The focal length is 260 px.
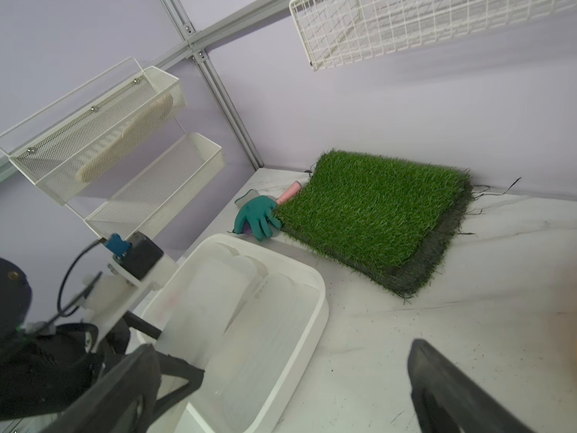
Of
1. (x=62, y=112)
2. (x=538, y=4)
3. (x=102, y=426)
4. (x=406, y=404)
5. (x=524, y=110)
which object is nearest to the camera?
(x=102, y=426)

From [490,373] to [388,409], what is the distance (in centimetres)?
12.6

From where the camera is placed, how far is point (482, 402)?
0.221ft

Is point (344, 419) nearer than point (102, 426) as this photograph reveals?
No

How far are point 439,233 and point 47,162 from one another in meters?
0.763

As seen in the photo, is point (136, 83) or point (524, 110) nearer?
point (524, 110)

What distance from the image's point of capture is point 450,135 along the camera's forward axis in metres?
0.484

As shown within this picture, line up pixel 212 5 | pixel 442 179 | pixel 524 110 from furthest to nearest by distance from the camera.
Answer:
pixel 212 5 → pixel 442 179 → pixel 524 110

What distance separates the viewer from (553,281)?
14.14 inches

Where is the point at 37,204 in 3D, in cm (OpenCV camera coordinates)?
(-53.7, -2.4, 53.4)

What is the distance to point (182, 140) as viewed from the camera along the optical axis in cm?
70.1

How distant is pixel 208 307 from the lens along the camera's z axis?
1.040 feet

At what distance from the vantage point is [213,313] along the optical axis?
307 mm

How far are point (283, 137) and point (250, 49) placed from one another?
23.5cm

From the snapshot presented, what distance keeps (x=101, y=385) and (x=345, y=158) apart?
62.4 centimetres

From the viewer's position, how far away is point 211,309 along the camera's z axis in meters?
0.312

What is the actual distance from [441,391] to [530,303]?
1.276 ft

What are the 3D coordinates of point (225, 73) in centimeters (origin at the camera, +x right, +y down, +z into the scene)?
(-18.1, -38.1, 72.6)

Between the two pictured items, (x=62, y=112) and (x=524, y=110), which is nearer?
(x=524, y=110)

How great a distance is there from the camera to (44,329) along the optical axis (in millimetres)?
199

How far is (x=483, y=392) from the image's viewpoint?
0.235ft

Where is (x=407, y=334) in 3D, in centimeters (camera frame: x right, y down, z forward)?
(16.9, 15.7, 38.6)

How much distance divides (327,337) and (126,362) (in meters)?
0.390
